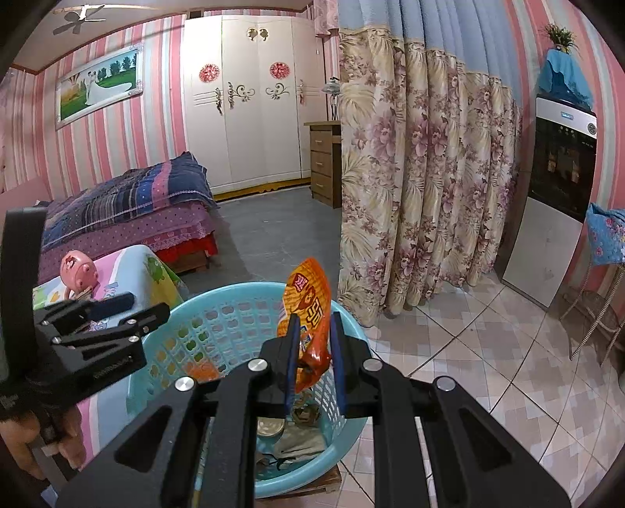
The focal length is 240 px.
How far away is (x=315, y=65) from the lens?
2.13 meters

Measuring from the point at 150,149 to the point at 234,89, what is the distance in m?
1.27

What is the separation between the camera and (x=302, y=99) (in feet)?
7.48

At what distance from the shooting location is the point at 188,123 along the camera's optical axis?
1.85 metres

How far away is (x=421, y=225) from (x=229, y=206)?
195.1 cm

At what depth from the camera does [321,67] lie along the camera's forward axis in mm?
2173

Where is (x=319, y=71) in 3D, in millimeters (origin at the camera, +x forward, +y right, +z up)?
(2190, 71, 2147)

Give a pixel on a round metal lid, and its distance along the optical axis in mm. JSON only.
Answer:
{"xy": [270, 428], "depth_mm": 320}

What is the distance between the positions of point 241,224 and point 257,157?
0.97 m

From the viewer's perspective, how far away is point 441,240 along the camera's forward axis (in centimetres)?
75.2

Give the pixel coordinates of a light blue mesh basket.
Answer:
(219,308)

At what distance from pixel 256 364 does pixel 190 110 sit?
2.54m

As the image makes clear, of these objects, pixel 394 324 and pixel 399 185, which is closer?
pixel 399 185

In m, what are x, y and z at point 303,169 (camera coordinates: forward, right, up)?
(2.666, -0.114, 1.002)

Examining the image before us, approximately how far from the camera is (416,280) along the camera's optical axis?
806 millimetres

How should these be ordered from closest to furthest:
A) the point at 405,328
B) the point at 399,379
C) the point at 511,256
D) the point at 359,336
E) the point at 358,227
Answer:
the point at 399,379, the point at 359,336, the point at 358,227, the point at 405,328, the point at 511,256

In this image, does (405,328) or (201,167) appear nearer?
(405,328)

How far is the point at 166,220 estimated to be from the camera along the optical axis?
0.97 m

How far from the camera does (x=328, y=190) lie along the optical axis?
6.589 feet

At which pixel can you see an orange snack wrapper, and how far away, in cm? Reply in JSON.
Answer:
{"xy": [310, 308], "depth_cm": 12.3}
